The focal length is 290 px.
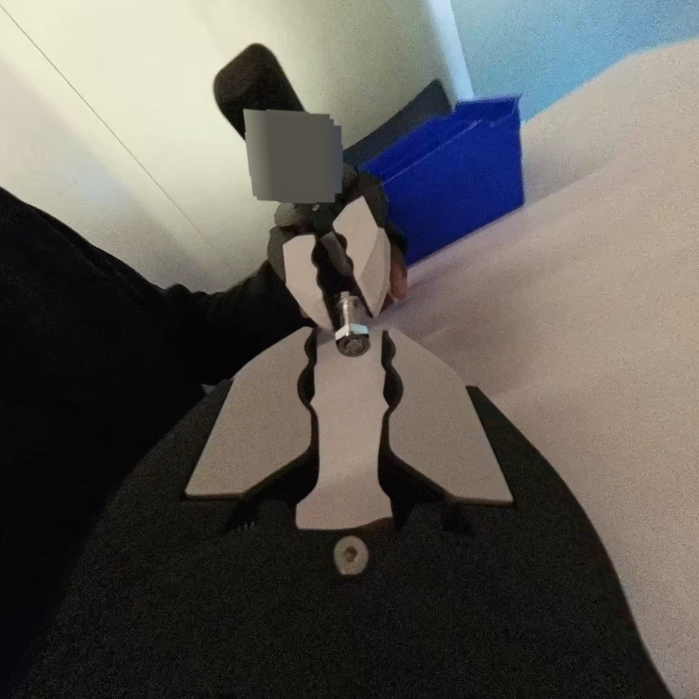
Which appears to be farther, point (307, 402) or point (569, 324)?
point (569, 324)

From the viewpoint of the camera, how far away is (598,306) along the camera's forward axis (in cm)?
19.3

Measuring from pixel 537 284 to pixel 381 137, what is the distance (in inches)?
40.47

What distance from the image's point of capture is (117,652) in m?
0.039

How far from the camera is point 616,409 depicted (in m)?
0.148

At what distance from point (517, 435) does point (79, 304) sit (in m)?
0.337

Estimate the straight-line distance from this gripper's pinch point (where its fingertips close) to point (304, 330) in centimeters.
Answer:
3.2

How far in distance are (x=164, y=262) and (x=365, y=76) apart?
1.115 metres

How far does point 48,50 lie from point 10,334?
4.533 feet

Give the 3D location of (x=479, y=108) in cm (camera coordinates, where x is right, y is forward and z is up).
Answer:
(15.3, 34.5, 28.3)

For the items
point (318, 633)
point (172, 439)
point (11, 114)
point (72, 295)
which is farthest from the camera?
point (11, 114)

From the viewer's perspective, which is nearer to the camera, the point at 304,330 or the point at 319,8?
the point at 304,330

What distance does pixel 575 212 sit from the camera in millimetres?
271

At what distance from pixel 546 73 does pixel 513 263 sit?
2.448ft

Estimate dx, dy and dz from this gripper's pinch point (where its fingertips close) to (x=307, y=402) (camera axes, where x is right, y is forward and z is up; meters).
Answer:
(-0.014, -0.044, -0.029)

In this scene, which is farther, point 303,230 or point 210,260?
point 210,260

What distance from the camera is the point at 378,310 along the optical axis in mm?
161

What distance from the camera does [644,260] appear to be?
198 millimetres

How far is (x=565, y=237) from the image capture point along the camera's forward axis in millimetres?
255

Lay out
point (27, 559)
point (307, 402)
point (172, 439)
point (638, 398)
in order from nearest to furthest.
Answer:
1. point (172, 439)
2. point (307, 402)
3. point (638, 398)
4. point (27, 559)

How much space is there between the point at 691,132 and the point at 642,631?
1.272 ft

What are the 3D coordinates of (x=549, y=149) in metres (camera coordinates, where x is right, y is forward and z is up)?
(0.265, 0.389, 0.266)

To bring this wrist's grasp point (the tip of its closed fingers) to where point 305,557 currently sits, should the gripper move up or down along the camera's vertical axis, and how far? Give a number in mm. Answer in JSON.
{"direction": "down", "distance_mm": 45}

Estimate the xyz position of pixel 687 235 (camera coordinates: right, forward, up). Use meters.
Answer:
(0.224, 0.194, 0.076)

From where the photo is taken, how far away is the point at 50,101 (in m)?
0.996

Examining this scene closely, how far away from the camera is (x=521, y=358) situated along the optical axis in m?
0.197

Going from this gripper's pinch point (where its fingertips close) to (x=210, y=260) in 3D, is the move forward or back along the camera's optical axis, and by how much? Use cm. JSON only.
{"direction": "forward", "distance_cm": 122.4}
